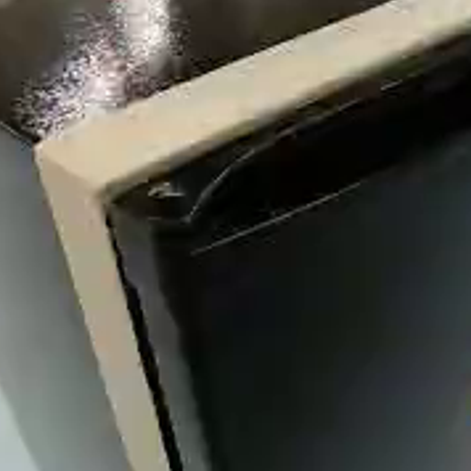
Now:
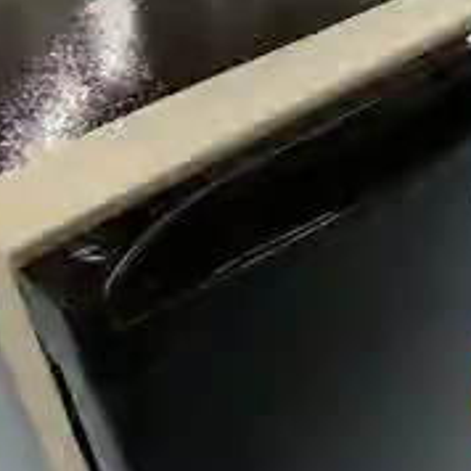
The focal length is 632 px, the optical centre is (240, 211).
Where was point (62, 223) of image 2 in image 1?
[143, 166]
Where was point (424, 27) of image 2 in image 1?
[464, 10]
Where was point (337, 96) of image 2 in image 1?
[384, 68]
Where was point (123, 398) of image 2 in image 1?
[191, 320]
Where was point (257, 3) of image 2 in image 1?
out of view
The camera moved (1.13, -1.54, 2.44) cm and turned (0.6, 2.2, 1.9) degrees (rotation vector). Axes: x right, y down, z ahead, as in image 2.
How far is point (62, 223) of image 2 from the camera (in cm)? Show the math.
Match in image 1: (143, 166)
Lens distortion: small
Without the rotation = (143, 166) rotated by (-0.6, -2.2, -1.9) degrees = (117, 176)
Parallax in x = 117 - 62 = 55 px
Pixels from centre = 117 - 240 = -123 px
Depth = (focal length × move right - pixels from centre × move ahead) / parallax = (632 × 1.13 - (-123) × 2.44) / 55 = (714.16 - (-300.12)) / 55 = 1014.28 / 55 = 18.4 cm
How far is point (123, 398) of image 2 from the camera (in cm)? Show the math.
Match in image 1: (191, 320)
Lens distortion: small
Without the rotation = (191, 320) rotated by (-0.6, -2.2, -1.9) degrees = (170, 329)
Parallax in y = 329 - 398 = -69 px
Pixels from centre = 329 - 211 = 118 px
Depth = (focal length × move down - pixels from centre × move ahead) / parallax = (632 × (-1.54) - 118 × 2.44) / (-69) = (-973.28 - 287.92) / (-69) = -1261.2 / (-69) = 18.3 cm
